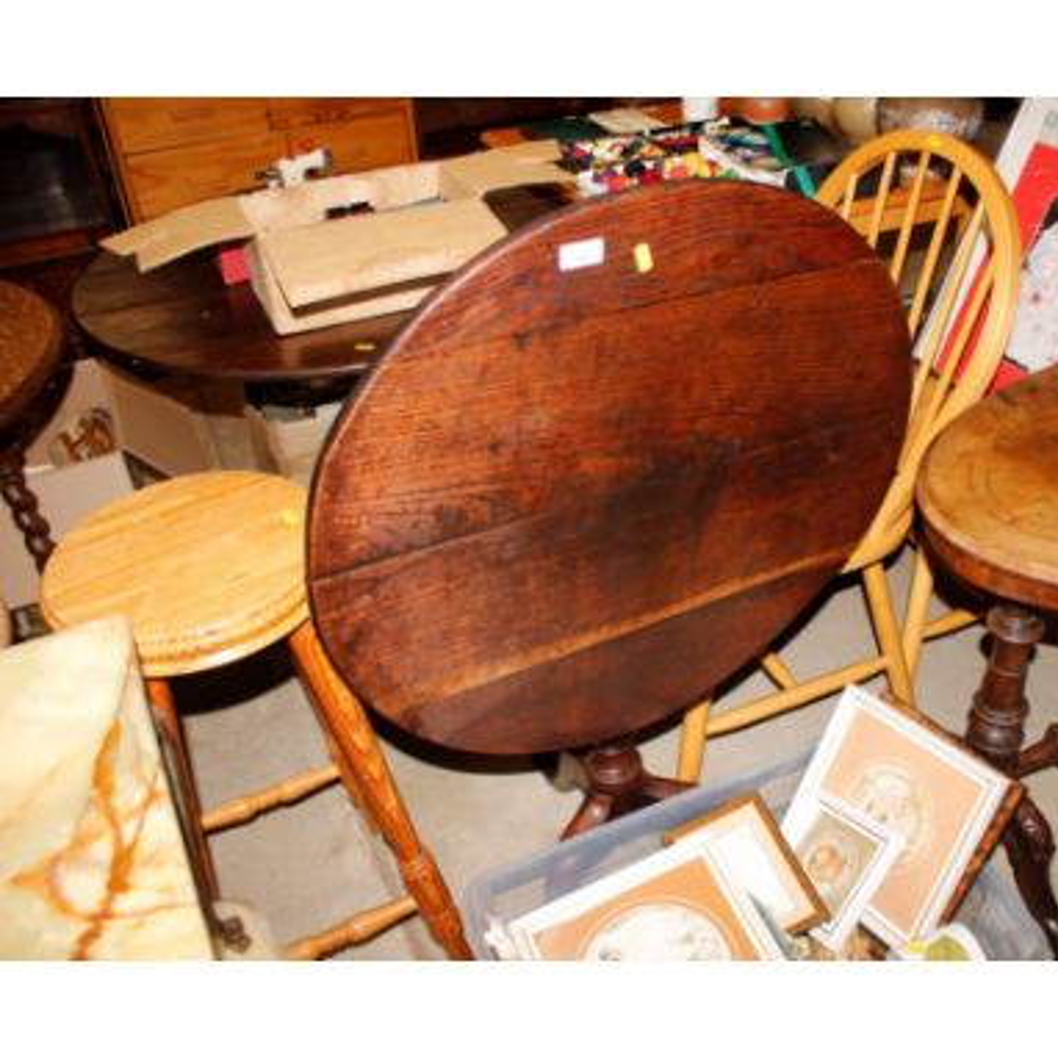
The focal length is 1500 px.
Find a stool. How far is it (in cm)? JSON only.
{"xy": [225, 616], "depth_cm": 148.4}
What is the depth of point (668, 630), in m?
1.555
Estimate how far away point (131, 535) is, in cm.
157.7
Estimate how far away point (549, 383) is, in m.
1.312
